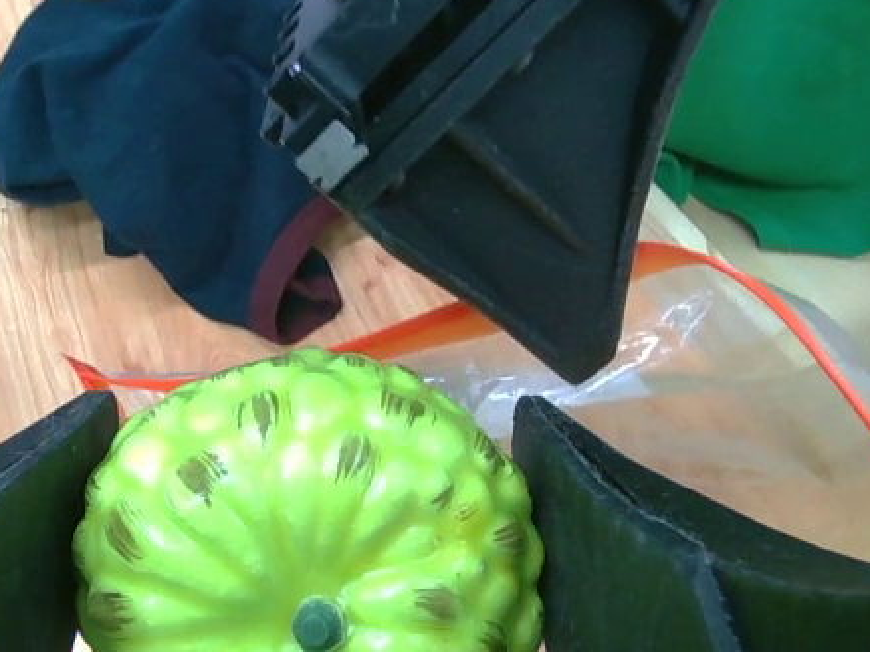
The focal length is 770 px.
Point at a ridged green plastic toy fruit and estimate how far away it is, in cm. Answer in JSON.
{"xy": [310, 607], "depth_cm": 9.6}
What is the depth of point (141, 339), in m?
0.43
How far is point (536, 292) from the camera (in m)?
0.16
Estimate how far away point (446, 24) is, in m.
0.12
